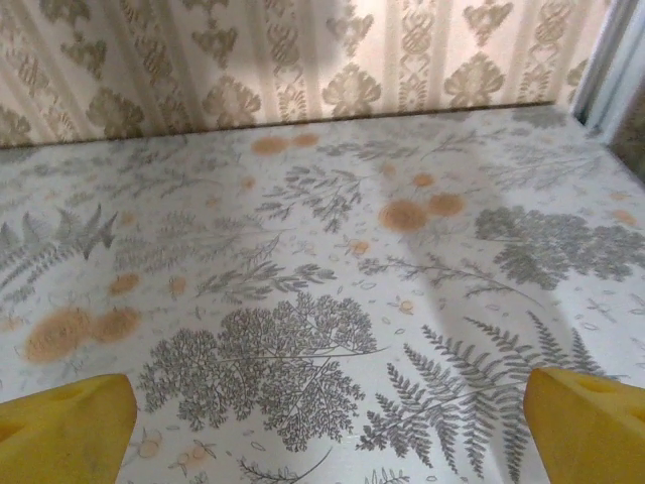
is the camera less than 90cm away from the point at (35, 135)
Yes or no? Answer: Yes.
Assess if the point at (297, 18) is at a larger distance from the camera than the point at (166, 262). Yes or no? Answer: Yes.
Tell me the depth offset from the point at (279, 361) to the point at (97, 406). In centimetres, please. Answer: -17.7cm.
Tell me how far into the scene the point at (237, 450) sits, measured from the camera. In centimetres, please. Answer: 22.0cm.
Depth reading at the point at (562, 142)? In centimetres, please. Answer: 40.2cm.
